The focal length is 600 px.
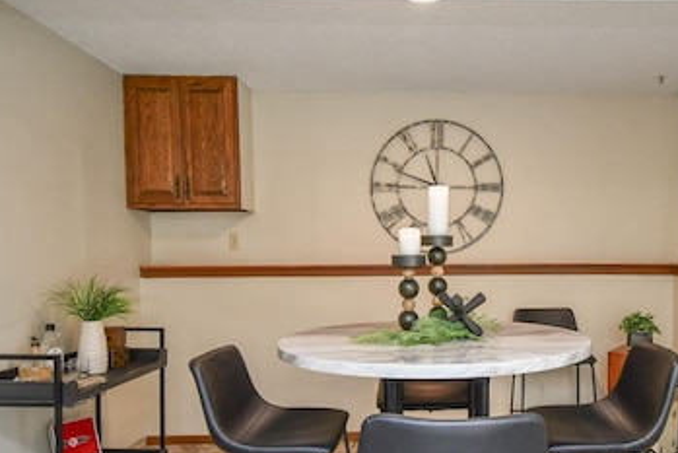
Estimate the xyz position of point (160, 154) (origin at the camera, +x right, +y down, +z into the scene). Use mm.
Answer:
(-966, -386, 3678)

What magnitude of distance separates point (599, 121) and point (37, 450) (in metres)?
3.48

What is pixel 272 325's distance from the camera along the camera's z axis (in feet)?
12.3

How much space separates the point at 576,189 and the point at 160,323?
2.72 meters

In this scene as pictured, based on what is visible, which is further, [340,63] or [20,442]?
[340,63]

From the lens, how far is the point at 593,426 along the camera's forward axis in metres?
1.67

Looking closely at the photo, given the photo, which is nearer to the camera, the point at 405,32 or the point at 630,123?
the point at 405,32

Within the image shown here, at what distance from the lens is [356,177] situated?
3887mm

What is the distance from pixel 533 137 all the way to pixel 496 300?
3.53 feet

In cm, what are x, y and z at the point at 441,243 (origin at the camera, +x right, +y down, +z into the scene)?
(34, 6, 191)

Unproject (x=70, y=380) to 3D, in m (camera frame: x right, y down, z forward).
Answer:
(-0.97, 0.58, 2.41)

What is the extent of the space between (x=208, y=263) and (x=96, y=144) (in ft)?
3.15

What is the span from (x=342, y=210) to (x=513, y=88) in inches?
51.4

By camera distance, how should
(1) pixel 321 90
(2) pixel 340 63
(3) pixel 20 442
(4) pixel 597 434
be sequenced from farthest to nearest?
(1) pixel 321 90, (2) pixel 340 63, (3) pixel 20 442, (4) pixel 597 434

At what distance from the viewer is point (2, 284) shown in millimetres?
2649

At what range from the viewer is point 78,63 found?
3289mm

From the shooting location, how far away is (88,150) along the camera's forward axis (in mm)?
3319

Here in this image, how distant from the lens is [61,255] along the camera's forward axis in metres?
3.03

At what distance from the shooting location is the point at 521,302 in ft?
11.7

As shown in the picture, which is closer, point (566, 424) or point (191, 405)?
point (566, 424)

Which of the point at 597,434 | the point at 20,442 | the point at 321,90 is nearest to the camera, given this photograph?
the point at 597,434

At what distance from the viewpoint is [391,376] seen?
1426mm

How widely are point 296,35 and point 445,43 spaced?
70 centimetres
